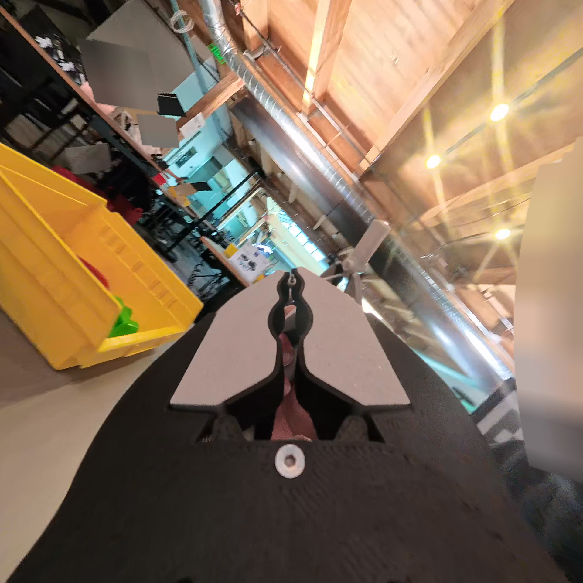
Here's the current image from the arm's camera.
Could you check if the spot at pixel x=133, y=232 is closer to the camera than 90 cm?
yes
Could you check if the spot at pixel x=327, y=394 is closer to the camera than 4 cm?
no
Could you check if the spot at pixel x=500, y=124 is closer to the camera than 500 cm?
yes
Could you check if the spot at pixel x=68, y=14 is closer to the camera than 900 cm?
yes
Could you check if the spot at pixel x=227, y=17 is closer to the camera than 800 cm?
yes
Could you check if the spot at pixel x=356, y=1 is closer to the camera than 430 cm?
yes
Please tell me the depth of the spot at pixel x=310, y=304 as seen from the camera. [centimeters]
10
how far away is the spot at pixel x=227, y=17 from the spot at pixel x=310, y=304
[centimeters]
572
